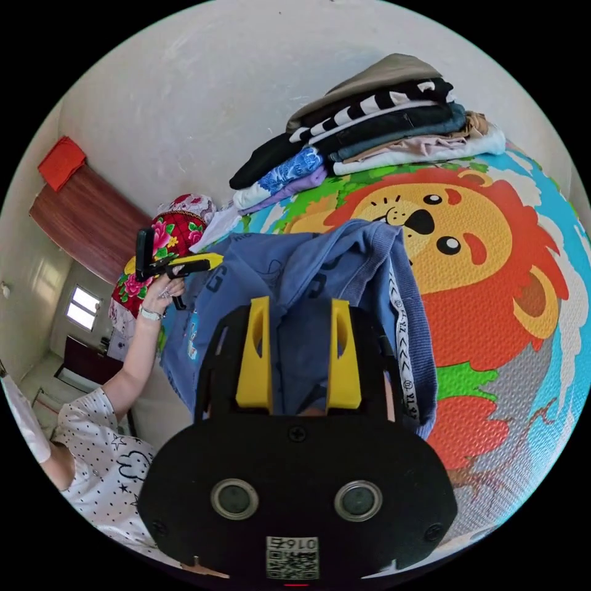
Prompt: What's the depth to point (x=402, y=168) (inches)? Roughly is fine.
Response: 10 inches or so.

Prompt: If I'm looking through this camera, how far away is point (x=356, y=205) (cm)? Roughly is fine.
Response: I'd estimate 28 centimeters.

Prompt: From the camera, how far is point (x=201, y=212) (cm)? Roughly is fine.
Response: That's 85 centimeters.

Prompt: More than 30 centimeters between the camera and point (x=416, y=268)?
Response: no

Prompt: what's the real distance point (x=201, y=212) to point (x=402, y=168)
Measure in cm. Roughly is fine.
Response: About 101 centimeters, straight-line.

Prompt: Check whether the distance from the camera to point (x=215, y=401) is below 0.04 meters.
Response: no

